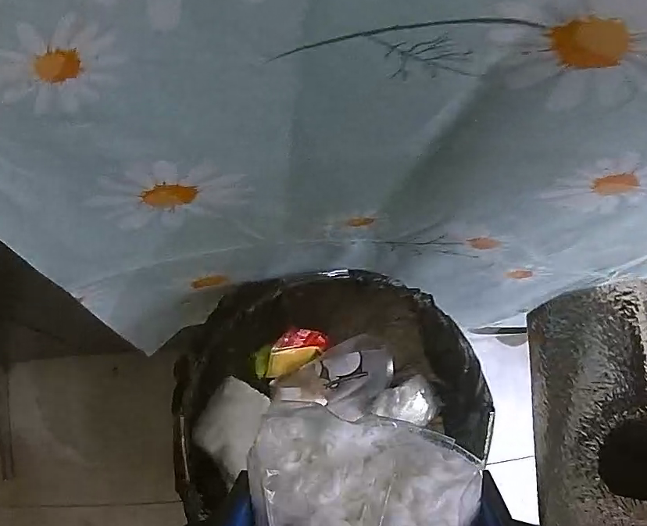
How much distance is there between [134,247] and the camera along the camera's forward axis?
22.6cm

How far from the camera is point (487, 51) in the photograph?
0.110 metres

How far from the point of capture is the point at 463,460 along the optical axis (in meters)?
0.095

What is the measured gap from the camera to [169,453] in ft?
2.534

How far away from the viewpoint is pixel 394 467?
0.092m

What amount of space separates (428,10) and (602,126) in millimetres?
80

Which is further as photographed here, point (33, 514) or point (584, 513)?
point (33, 514)

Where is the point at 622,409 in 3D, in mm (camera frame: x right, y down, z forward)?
(77, 35, 103)

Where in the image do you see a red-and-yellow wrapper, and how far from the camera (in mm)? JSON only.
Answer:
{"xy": [291, 349], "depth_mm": 415}

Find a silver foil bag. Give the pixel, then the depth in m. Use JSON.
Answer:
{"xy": [613, 410], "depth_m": 0.105}

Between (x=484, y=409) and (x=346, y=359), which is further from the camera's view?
(x=346, y=359)

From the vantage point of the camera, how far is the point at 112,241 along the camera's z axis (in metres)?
0.211

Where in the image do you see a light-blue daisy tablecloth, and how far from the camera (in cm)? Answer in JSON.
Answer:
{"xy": [366, 74], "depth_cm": 12.2}

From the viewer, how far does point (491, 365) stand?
950 mm

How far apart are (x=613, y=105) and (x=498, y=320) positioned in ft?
1.263

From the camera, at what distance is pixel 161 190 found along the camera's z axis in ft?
0.583

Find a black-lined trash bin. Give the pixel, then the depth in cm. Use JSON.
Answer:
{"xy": [466, 373], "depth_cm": 37.4}

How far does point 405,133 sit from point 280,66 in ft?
0.175

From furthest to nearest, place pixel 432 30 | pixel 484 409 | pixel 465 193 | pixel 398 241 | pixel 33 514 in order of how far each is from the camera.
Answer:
pixel 33 514, pixel 484 409, pixel 398 241, pixel 465 193, pixel 432 30

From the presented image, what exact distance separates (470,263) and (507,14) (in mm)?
227

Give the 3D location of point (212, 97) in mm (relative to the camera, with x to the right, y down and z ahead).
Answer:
(-31, -47, 126)
